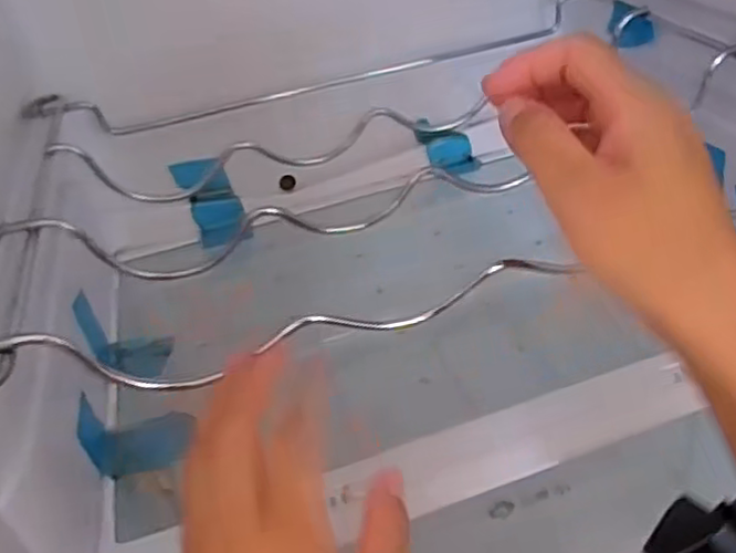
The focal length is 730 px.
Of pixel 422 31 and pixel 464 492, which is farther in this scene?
pixel 422 31

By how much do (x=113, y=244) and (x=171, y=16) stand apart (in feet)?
0.600

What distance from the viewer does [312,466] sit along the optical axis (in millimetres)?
256

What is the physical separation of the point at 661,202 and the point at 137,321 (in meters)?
0.485

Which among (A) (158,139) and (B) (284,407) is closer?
(B) (284,407)

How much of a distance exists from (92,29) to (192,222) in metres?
0.152

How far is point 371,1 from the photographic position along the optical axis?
643mm

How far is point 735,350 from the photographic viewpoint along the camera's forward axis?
217mm

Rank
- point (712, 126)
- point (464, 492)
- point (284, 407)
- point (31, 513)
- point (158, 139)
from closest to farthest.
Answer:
point (284, 407)
point (31, 513)
point (464, 492)
point (712, 126)
point (158, 139)

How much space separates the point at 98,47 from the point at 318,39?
17.7 cm

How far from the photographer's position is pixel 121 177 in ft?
1.873

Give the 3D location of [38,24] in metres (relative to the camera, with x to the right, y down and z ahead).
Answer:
(-0.217, -0.167, 0.526)

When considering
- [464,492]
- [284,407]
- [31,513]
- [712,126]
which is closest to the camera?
[284,407]

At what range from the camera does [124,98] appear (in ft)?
1.878

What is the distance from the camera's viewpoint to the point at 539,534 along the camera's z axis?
44.3cm

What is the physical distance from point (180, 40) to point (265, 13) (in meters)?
0.075

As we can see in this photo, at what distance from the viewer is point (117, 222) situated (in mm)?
572

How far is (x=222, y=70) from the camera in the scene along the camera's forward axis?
0.617 meters

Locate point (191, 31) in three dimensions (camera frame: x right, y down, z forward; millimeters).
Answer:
(-135, -191, 604)

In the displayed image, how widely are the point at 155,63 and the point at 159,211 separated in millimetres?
113

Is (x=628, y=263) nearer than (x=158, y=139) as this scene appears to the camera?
Yes

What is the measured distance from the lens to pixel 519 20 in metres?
0.622

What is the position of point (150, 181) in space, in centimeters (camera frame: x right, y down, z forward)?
(-16.3, -7.1, 58.8)
